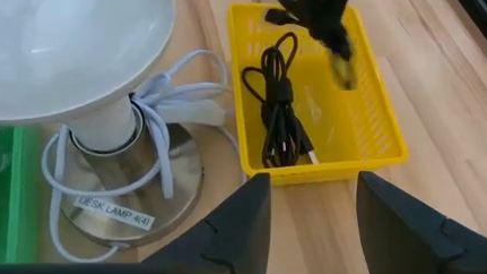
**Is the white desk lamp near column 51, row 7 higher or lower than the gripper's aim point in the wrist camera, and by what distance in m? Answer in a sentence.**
I'd say 0.050 meters up.

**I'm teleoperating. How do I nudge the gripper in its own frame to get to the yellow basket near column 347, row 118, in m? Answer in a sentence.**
It's 0.046 meters right, 0.052 meters down and 0.205 meters forward in the gripper's frame.

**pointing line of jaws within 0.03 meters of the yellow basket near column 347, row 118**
no

